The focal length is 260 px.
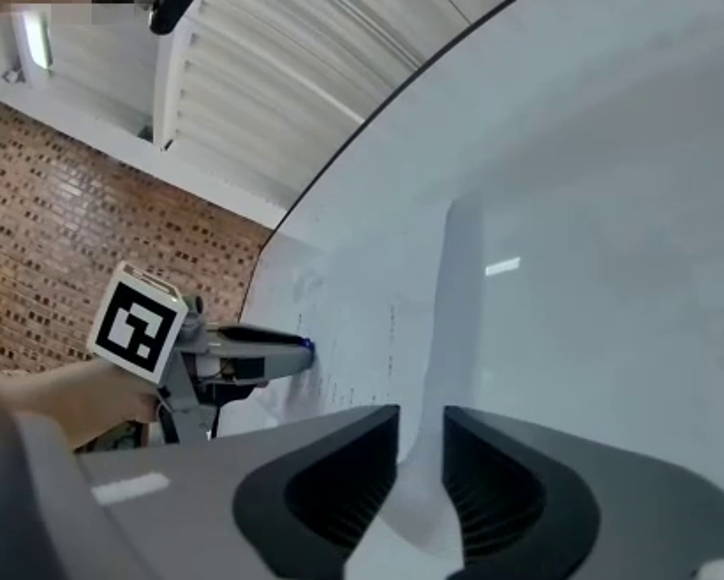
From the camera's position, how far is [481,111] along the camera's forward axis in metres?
0.17

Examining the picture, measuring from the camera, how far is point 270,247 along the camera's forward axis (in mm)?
845

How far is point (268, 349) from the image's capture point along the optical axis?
254mm

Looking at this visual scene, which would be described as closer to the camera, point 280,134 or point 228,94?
point 228,94

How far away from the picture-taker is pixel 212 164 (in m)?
2.29

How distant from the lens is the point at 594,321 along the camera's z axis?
0.08m

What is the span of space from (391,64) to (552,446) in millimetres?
1892

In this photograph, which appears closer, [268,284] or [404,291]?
[404,291]

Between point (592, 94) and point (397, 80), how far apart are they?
178.7 cm

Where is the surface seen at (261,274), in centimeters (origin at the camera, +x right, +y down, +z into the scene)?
(-31.4, -4.8, 83.2)

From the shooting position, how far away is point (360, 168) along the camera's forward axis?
360 mm

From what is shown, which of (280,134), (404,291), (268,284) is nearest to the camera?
(404,291)

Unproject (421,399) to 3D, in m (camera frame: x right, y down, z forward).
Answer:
(0.032, 0.063, 0.144)

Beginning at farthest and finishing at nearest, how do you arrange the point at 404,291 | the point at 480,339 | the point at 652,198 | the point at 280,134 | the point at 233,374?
1. the point at 280,134
2. the point at 233,374
3. the point at 404,291
4. the point at 480,339
5. the point at 652,198

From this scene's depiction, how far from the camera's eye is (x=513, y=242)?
0.12 meters

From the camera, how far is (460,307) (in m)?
0.14

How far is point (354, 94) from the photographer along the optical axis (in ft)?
5.09

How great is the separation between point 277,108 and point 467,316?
2190 millimetres

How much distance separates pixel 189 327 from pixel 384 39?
175.9cm

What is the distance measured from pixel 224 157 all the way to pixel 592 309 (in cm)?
278.5

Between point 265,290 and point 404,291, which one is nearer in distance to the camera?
point 404,291

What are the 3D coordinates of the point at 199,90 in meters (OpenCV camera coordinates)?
(-1.266, -1.423, 1.602)

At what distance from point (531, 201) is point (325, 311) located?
0.767 ft
